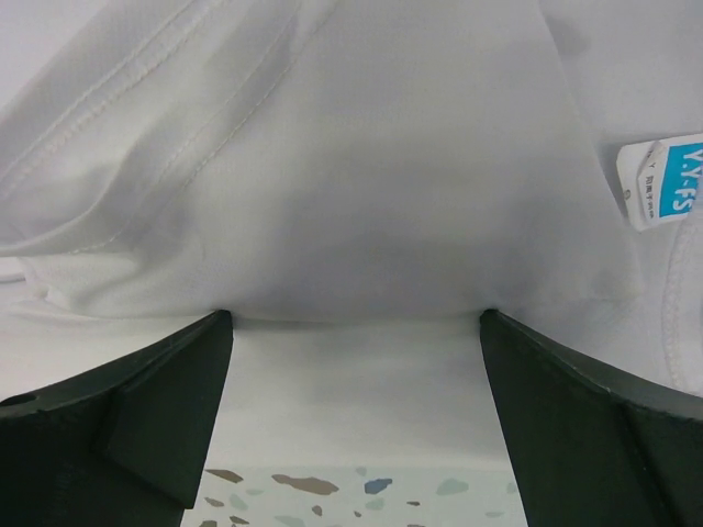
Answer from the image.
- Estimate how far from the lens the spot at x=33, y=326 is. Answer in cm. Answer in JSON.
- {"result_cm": 16.3}
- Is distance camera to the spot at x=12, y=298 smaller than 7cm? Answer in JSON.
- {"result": false}
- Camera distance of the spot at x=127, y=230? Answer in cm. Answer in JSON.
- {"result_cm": 13.7}
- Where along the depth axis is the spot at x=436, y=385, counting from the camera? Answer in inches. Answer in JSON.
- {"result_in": 6.6}
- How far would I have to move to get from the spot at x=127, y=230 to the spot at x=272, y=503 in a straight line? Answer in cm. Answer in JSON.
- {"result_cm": 15.3}
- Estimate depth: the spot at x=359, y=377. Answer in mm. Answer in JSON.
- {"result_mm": 166}
